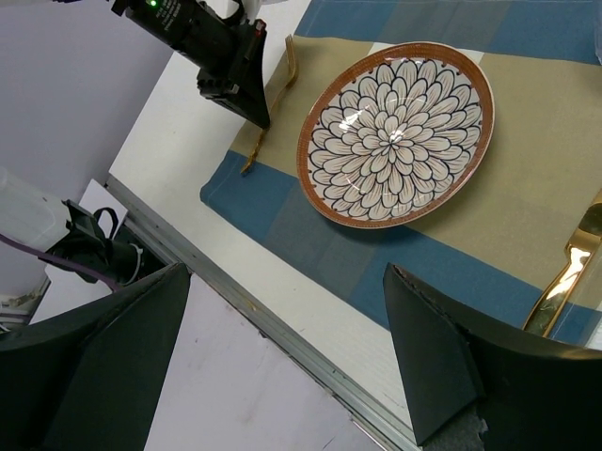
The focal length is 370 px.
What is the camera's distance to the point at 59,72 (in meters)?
0.676

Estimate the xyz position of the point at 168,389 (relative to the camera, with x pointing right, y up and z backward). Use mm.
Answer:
(-173, -207, -477)

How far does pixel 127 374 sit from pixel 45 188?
795mm

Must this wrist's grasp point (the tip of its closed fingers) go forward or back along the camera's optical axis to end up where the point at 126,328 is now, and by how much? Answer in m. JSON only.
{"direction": "back", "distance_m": 0.052}

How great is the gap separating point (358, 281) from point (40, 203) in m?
0.384

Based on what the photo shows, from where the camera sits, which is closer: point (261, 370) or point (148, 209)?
point (261, 370)

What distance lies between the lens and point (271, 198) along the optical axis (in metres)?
0.473

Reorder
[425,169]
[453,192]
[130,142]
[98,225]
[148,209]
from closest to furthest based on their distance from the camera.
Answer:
[453,192], [425,169], [98,225], [148,209], [130,142]

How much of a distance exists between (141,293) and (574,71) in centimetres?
38.9

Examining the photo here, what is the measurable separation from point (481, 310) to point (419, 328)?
0.232m

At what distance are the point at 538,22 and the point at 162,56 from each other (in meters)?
0.707

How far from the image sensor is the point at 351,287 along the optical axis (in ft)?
1.235

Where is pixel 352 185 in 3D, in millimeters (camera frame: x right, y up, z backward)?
(56, 50, -404)

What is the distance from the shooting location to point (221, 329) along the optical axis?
457mm

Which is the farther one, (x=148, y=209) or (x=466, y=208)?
(x=148, y=209)

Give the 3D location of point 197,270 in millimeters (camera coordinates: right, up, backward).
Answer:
(-147, -55, -520)

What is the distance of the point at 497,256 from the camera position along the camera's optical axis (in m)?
0.309

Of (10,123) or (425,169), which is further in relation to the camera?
(10,123)

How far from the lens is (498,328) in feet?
0.275

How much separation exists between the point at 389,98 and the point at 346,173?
0.097 m

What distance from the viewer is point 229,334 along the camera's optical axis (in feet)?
1.465

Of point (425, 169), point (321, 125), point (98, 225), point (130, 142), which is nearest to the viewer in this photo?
point (425, 169)

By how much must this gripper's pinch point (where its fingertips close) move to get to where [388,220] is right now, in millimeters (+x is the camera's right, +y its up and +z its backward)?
(88, 27, -195)

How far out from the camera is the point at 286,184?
0.465 m

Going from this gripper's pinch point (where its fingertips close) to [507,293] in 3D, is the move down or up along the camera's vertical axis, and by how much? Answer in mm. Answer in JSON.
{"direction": "down", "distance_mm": 34}

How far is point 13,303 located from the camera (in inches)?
29.58

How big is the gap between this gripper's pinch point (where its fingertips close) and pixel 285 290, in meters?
0.280
